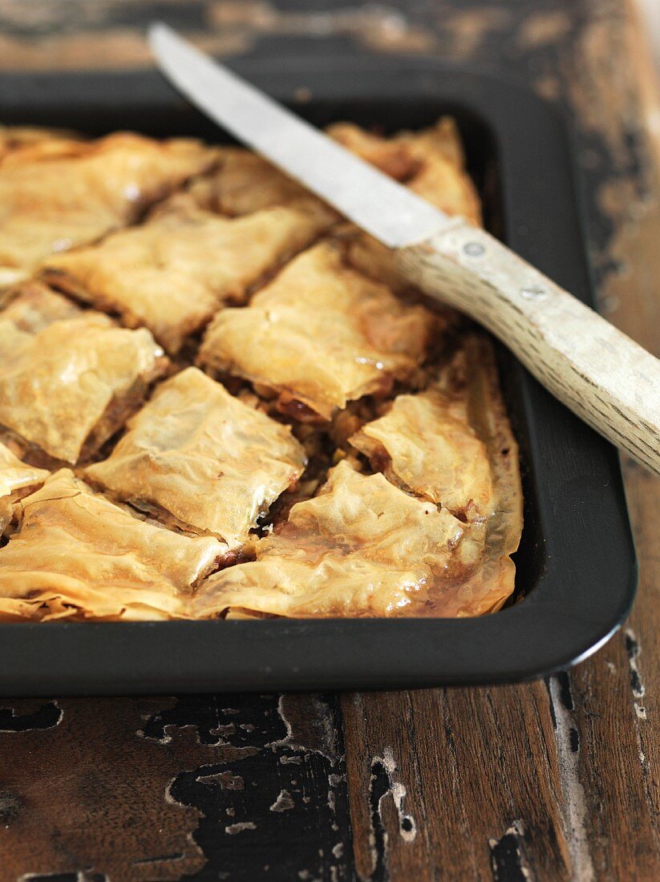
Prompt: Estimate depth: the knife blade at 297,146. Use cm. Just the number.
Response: 47.2

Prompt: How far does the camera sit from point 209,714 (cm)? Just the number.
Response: 39.1

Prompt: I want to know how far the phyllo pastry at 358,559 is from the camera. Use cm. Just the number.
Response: 38.4

